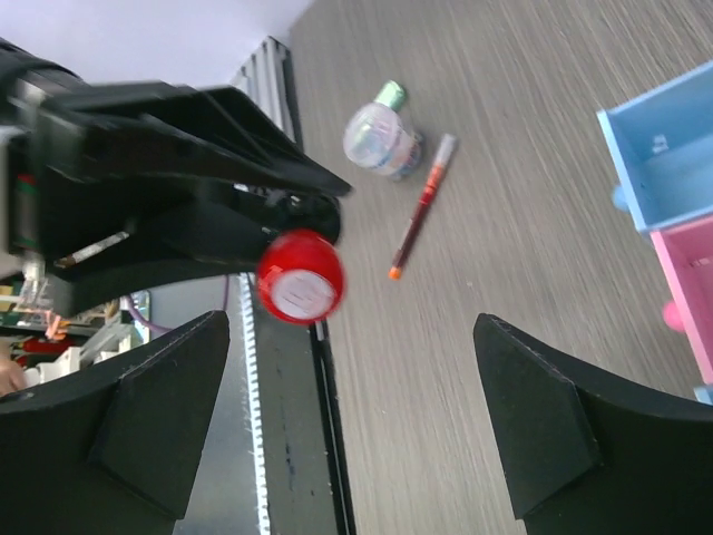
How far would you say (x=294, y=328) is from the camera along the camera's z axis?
1.673 feet

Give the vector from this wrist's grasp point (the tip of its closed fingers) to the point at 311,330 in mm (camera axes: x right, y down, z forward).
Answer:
(-50, 54, 345)

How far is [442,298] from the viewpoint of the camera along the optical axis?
1.246 ft

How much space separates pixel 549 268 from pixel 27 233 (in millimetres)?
309

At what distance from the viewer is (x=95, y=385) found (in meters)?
0.080

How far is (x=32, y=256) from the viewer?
0.165 metres

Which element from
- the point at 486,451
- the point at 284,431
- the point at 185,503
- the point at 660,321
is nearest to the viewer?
the point at 185,503

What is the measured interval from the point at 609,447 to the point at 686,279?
0.680 feet

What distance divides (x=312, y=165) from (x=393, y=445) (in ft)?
0.921

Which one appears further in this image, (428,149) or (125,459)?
(428,149)

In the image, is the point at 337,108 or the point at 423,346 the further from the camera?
the point at 337,108

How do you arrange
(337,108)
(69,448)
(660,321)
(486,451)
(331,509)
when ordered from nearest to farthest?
(69,448)
(660,321)
(486,451)
(331,509)
(337,108)

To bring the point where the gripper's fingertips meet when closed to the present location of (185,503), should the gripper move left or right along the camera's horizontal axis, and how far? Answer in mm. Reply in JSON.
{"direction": "left", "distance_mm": 42}

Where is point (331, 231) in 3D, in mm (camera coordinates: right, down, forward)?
(-13, -17, 212)

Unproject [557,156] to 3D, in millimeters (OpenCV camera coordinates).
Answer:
(151, -84, 329)

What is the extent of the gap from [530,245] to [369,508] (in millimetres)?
275

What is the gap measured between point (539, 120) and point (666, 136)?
0.100m

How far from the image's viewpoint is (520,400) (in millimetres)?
107

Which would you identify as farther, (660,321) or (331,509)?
(331,509)

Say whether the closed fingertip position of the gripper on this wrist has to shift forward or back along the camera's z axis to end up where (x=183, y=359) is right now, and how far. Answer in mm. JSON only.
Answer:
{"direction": "back", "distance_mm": 39}

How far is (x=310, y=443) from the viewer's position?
462 mm

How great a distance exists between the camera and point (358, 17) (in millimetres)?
530

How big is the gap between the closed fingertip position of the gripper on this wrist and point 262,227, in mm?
108

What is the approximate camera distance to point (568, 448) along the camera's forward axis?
8.3cm

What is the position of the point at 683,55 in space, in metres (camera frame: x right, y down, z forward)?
(0.212, -0.138, 0.282)

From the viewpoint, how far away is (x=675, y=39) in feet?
0.940

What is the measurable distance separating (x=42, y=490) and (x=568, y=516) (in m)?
0.091
